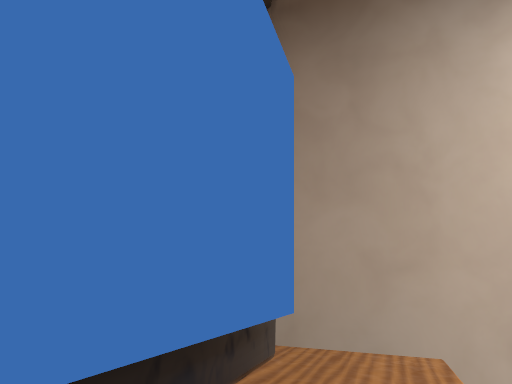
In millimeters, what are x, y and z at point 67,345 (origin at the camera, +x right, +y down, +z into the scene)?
(-49, 40, 93)

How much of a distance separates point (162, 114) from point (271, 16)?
2.342m

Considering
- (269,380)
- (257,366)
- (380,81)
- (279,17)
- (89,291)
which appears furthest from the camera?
(279,17)

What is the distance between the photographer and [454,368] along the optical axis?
149.0 cm

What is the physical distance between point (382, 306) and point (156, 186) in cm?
170.2

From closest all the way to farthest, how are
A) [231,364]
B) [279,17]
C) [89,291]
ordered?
1. [89,291]
2. [231,364]
3. [279,17]

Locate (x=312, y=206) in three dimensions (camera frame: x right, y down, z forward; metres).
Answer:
(0.292, 0.075, 1.849)

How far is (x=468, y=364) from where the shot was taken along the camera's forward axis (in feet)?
4.850

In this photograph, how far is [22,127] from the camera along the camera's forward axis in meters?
0.084

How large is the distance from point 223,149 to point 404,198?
1685 millimetres

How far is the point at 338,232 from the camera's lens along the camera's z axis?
1776 millimetres

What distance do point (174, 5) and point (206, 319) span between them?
14.1 centimetres

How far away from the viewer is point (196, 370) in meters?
0.208

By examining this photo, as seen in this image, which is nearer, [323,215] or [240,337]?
[240,337]

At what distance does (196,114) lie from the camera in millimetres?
169

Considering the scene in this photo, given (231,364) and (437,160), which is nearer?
(231,364)

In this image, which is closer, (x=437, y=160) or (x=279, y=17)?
(x=437, y=160)

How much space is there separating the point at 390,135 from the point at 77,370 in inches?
74.51

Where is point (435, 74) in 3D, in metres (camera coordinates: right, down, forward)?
(0.910, -0.595, 1.813)

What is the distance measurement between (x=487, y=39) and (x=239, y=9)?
2027 mm

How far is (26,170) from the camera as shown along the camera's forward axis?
85mm

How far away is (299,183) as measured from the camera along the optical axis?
6.241ft

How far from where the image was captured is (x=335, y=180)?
1844 millimetres
